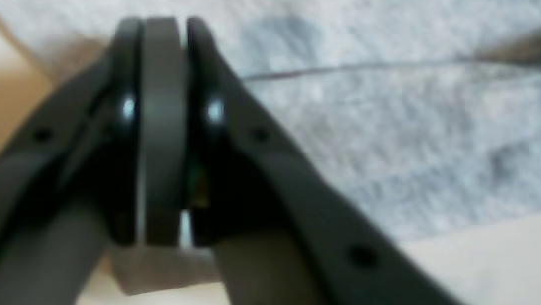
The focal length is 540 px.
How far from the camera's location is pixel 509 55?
0.517 feet

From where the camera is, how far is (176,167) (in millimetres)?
96

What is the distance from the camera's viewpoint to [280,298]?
3.11 inches

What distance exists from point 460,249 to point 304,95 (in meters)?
0.067

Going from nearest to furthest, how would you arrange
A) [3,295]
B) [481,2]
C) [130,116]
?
1. [3,295]
2. [130,116]
3. [481,2]

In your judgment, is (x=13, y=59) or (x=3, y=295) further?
(x=13, y=59)

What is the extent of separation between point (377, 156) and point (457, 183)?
0.083 ft

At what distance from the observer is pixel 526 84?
153mm

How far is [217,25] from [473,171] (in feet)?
0.272

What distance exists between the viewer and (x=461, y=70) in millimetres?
157

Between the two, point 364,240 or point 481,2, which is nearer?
point 364,240

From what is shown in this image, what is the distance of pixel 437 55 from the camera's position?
158 mm

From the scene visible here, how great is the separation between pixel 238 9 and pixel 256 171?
0.275 ft

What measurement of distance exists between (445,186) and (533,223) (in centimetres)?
2.7

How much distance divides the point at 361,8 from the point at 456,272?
0.087m

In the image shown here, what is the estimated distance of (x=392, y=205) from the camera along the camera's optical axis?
0.172 m

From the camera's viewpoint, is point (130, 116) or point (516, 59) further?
point (516, 59)

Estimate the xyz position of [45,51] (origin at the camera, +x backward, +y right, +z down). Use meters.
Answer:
(-0.160, -0.071, -0.032)

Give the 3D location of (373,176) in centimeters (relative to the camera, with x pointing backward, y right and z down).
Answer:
(-16.5, 2.8, 0.6)

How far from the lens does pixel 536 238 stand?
6.97 inches

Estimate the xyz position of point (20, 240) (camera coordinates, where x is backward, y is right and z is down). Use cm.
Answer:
(-6.8, -3.3, 1.2)

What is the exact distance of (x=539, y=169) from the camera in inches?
6.55

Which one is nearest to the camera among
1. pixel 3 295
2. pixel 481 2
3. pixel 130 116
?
pixel 3 295
